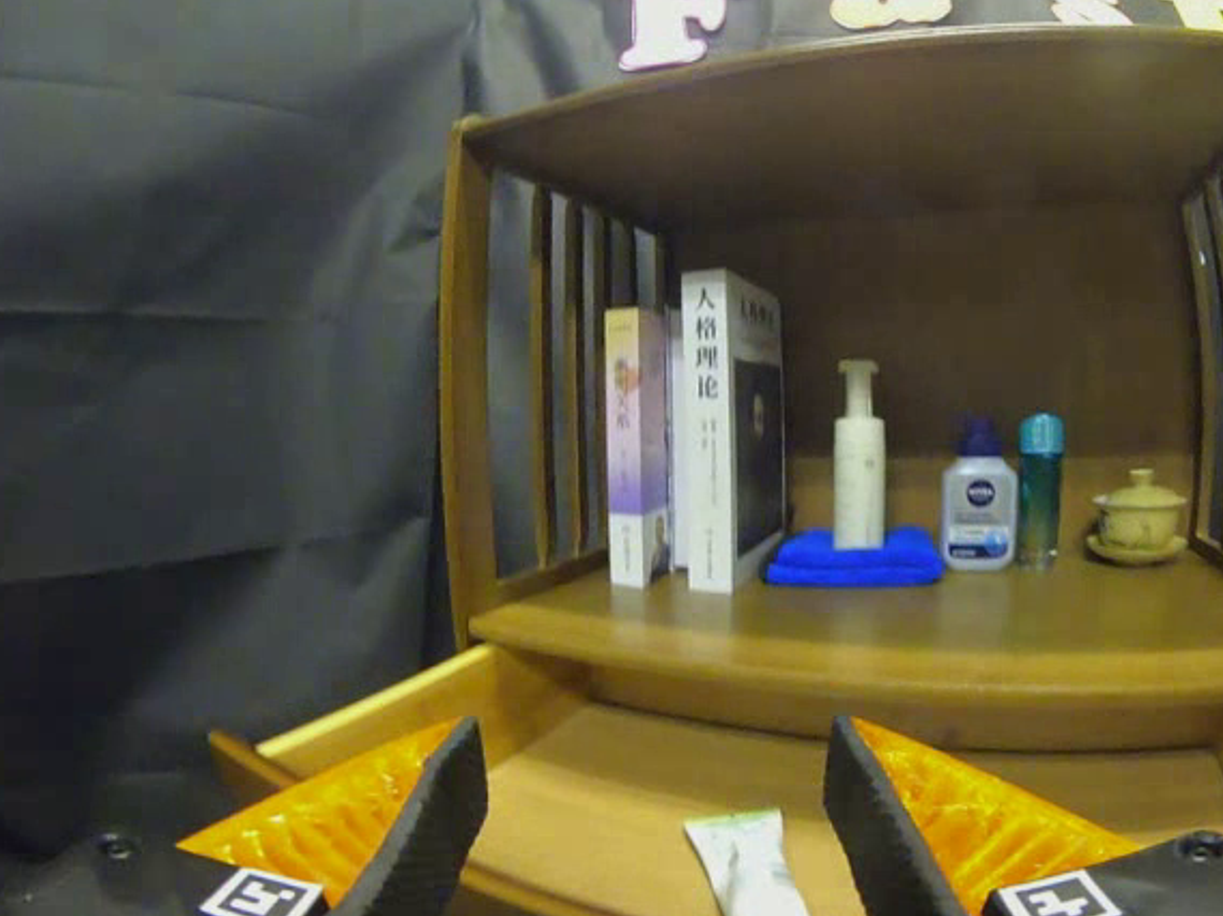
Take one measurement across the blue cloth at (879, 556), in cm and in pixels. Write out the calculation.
Actual size ≈ 13.2 cm
Edge pixels: (772, 556), (940, 556)
Apparent size = 940 − 772 = 168 px
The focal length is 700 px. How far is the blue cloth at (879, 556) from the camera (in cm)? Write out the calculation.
Depth = focal length × actual size / apparent size = 700 × 13.2 / 168 = 55.0 cm
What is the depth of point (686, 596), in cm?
51.1
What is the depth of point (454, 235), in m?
0.438
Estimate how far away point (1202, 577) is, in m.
0.441
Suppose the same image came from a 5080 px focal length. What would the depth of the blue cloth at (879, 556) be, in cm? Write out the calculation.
Depth = focal length × actual size / apparent size = 5080 × 13.2 / 168 = 399.1 cm
